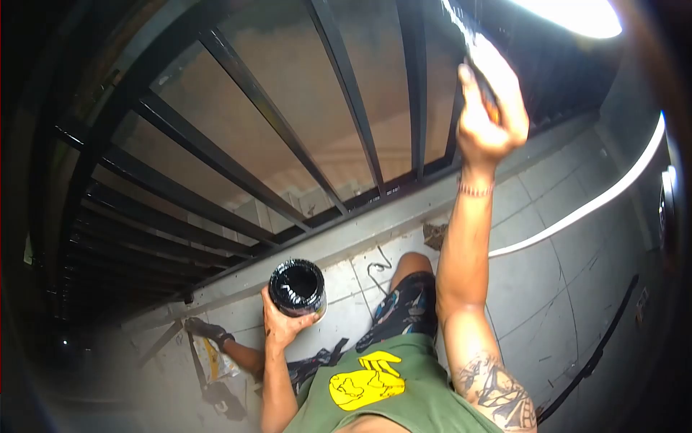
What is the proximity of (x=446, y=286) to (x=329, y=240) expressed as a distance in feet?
1.57

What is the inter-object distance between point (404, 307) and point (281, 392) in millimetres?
366

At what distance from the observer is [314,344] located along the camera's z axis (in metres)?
0.75

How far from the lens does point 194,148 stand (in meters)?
0.23

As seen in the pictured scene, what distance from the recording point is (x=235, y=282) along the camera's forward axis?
2.547 ft

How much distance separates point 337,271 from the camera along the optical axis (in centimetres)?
81.9

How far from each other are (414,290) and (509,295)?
0.43 m

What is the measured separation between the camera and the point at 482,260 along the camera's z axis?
239 mm

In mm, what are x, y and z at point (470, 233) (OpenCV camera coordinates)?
(155, 12, 226)

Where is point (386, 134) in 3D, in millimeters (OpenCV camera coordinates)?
(296, -537, 1249)

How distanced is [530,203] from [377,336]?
2.626 feet

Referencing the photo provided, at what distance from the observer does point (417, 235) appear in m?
0.77

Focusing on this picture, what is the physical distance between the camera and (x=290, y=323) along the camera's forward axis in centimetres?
36.8

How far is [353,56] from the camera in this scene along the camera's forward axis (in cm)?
94.6

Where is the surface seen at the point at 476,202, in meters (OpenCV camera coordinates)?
(0.152, -0.022, 0.207)

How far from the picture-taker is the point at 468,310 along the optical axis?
0.25m
